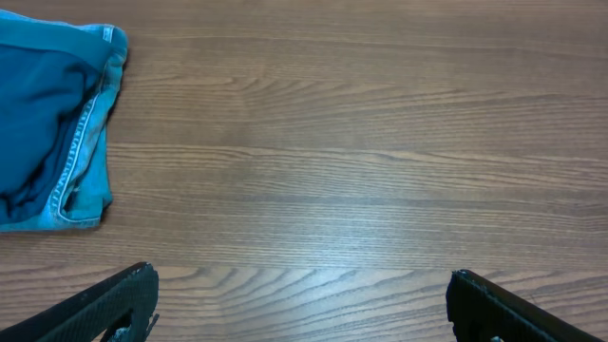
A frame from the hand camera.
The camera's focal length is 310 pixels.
### For alignment with the blue cloth at (62,58), would you move the gripper left or right? Answer in a sentence.
Aligning the TCP with the blue cloth at (62,58) requires a shift to the left.

### If the hand keeps moving straight where it points, how far until the fingertips are level with the blue cloth at (62,58), in millimeters? Answer in a sentence.
Looking down the gripper's axis, the fingertips are behind the blue cloth at (62,58) by 302 mm.

